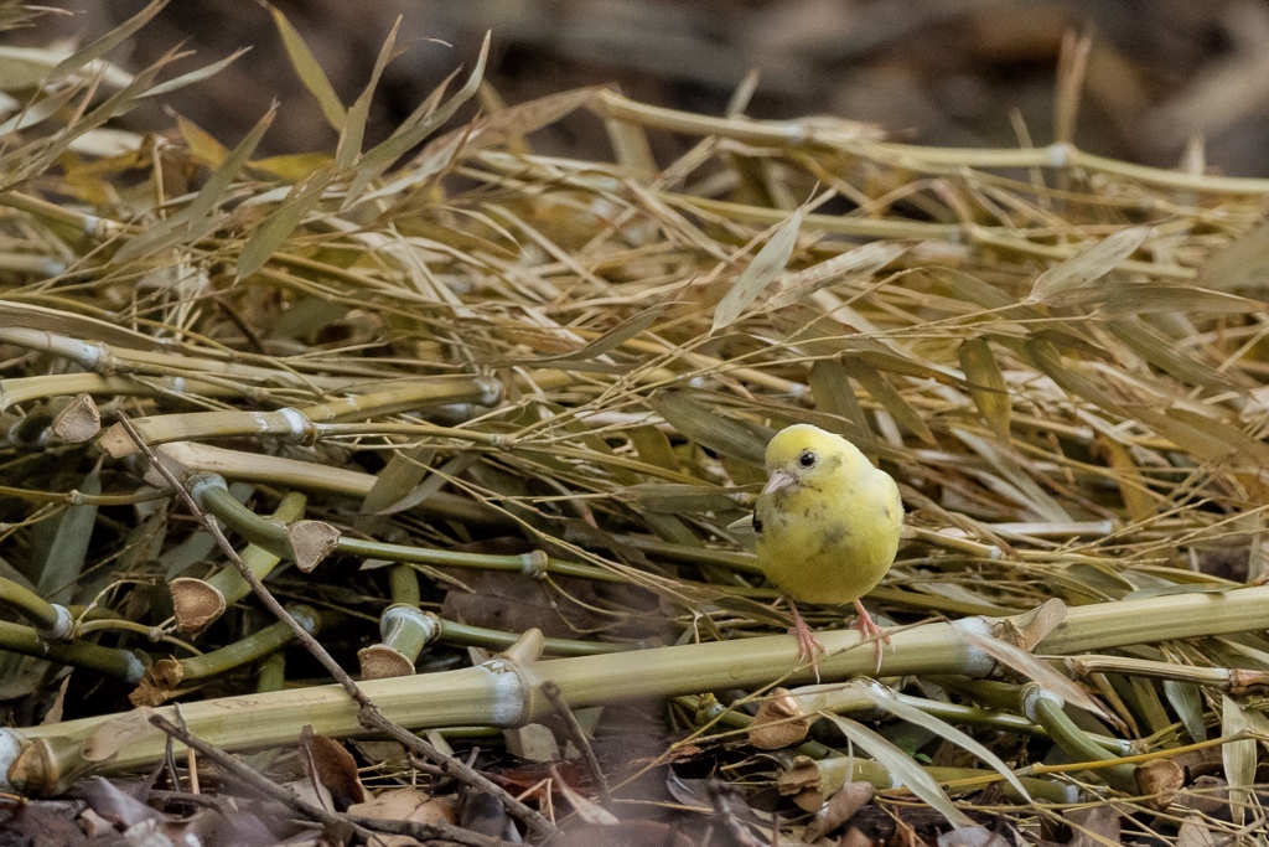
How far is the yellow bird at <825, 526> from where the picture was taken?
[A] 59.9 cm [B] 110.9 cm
[A] 59.9 cm
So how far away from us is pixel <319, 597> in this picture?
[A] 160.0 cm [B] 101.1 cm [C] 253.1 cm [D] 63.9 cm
[D] 63.9 cm
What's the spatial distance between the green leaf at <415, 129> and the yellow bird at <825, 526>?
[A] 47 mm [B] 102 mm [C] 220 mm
[C] 220 mm
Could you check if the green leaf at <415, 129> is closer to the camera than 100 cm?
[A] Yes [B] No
[A] Yes
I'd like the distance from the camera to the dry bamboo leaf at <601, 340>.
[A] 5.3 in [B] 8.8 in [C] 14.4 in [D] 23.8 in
[D] 23.8 in
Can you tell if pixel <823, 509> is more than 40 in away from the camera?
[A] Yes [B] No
[B] No
